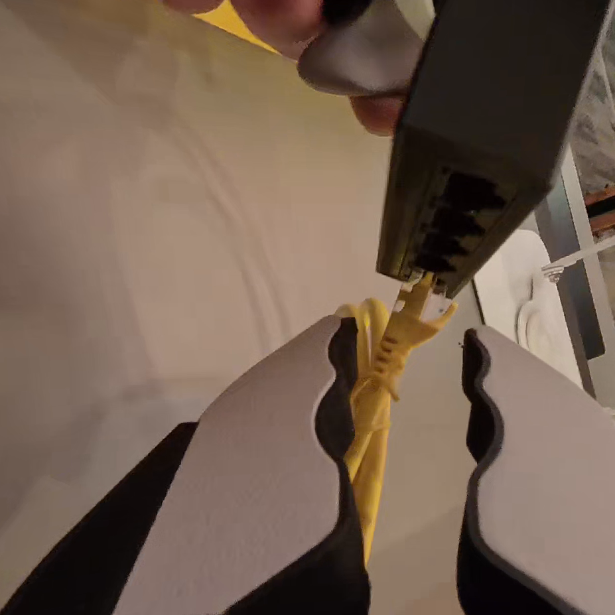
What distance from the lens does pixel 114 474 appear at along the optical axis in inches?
8.25

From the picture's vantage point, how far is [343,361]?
0.377 ft

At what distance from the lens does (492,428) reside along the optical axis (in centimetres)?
8.9

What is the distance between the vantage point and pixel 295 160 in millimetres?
325

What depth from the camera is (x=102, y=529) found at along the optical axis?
3.02 inches

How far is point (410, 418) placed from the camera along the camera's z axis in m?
0.326

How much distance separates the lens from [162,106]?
0.276 m

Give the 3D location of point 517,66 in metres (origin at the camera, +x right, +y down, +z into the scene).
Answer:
(0.031, -0.034, 0.076)

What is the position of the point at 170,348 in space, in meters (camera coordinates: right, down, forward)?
(-0.053, 0.020, 0.240)

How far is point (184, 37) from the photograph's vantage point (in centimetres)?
29.8

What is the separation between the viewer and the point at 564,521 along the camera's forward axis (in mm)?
66
